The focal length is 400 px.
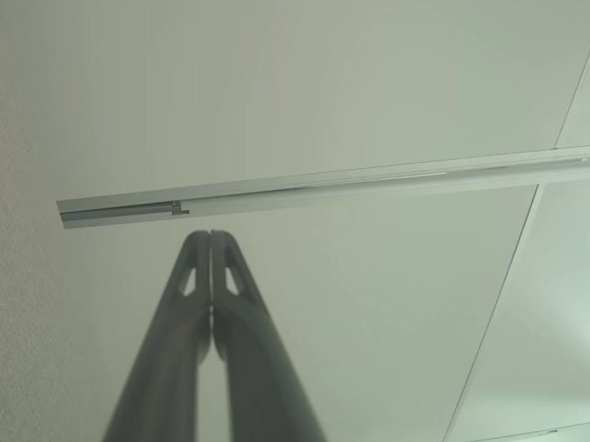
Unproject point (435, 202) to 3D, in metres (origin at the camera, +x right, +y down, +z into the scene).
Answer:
(0.223, -0.031, 0.696)

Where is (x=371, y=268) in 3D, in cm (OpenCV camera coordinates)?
(13.3, 8.4, 74.9)

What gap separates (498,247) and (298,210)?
1.257ft

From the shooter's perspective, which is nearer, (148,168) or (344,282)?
(148,168)

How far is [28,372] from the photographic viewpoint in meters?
0.268

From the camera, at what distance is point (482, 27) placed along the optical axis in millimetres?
541

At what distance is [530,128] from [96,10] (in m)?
0.618

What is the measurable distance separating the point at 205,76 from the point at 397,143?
0.942 ft

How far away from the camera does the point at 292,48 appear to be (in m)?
0.489

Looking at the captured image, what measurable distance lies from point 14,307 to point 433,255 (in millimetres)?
673

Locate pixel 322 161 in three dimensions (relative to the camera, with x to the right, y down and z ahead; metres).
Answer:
(0.039, -0.088, 0.603)

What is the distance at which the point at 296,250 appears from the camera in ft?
2.282

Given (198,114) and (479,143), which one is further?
(479,143)

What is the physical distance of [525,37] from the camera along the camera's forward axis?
22.06 inches

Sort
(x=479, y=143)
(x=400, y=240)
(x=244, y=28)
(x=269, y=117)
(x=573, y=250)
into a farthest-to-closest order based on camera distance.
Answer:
(x=573, y=250) > (x=400, y=240) > (x=479, y=143) > (x=269, y=117) > (x=244, y=28)

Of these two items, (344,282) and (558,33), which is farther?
(344,282)

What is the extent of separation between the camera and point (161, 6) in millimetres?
434

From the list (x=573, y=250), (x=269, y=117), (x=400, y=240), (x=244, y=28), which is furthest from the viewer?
(x=573, y=250)

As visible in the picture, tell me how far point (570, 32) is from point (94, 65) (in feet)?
2.031

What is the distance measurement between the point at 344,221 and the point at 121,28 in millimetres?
440

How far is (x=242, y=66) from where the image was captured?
0.483 meters

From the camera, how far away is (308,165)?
607 millimetres

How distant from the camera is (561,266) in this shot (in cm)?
85.7
